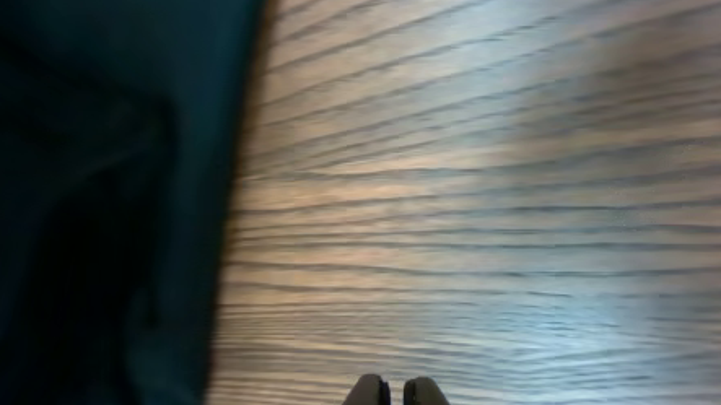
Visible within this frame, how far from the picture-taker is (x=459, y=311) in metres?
0.18

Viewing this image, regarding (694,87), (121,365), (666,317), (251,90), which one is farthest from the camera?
(121,365)

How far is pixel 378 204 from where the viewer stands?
7.03 inches

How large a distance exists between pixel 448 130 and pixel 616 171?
0.05m

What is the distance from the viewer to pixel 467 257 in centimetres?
17.3

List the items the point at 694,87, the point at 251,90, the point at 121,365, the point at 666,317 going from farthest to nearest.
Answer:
the point at 121,365 > the point at 251,90 > the point at 666,317 > the point at 694,87

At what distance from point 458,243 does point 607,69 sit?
0.228ft

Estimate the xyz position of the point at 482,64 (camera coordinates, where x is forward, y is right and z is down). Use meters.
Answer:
(0.149, 0.035, -0.039)

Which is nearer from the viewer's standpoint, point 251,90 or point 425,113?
point 425,113

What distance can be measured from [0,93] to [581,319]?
247 millimetres

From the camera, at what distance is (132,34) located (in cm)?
19.2

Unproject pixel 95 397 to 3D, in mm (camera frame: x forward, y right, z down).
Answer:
(280, -137, 102)

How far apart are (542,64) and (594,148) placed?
0.092 ft

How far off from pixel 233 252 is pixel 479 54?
121 mm

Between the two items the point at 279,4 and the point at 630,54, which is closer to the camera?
the point at 630,54

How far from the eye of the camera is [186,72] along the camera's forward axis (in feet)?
0.62

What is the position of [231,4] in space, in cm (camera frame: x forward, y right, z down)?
(17.1, -4.0, -6.3)

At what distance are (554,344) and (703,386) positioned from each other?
1.84 inches

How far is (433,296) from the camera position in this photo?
0.602 feet

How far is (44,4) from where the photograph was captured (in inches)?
7.98

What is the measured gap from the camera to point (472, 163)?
0.16m

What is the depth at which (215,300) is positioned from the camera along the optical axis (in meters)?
0.23

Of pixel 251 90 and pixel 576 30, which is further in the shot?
pixel 251 90
